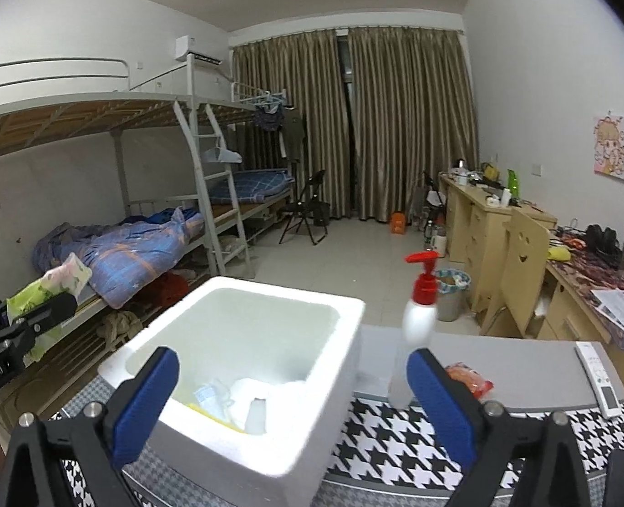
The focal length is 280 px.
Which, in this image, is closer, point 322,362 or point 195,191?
point 322,362

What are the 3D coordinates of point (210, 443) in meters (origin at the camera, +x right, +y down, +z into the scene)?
(-0.054, 0.103, 0.119)

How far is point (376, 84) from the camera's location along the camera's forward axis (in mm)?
3071

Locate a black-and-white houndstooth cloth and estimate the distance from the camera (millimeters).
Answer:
(406, 443), 255 millimeters

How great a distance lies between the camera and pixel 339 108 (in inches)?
131.68

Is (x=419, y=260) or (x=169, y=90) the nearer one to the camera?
(x=419, y=260)

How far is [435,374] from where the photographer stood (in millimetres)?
87

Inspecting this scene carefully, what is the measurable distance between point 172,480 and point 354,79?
3954mm

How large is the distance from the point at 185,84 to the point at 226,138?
1045 millimetres

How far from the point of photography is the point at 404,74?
9.538ft

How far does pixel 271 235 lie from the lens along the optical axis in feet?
10.98

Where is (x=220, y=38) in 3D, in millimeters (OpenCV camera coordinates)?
(-1281, -3253, 3095)

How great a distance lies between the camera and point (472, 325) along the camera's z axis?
1569 millimetres

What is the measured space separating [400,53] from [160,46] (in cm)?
289.3

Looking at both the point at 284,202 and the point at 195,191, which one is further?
the point at 284,202

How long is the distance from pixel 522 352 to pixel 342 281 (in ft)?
6.13

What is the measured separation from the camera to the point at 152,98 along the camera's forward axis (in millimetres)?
1314

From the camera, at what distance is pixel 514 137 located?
1.86 m
